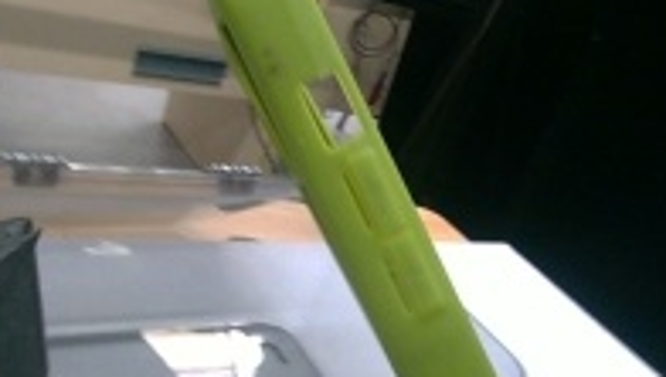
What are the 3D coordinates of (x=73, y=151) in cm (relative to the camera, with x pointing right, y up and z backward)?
(-69.1, 9.9, -192.2)

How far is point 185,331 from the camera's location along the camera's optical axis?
0.41 metres

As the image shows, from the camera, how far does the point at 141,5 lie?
1.48 meters

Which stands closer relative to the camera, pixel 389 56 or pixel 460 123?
pixel 460 123

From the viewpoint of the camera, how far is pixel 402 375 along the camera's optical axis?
0.374ft

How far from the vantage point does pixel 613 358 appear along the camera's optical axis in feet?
1.82

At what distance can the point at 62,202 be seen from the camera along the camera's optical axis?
1.103 ft

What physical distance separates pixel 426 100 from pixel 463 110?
8.6 centimetres

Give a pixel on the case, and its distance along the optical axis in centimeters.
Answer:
[375, 242], 11.2 centimeters

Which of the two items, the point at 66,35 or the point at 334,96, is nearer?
the point at 334,96

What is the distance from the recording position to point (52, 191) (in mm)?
331

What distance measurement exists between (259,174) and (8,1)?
1180mm

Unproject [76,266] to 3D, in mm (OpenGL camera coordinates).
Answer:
(-129, -39, -362)

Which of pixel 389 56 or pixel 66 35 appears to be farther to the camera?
pixel 389 56

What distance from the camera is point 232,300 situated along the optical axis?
0.43m

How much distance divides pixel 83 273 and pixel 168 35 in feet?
4.12

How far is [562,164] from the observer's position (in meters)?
1.58

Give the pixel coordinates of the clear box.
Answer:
(137,375)

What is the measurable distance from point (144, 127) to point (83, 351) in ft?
6.27
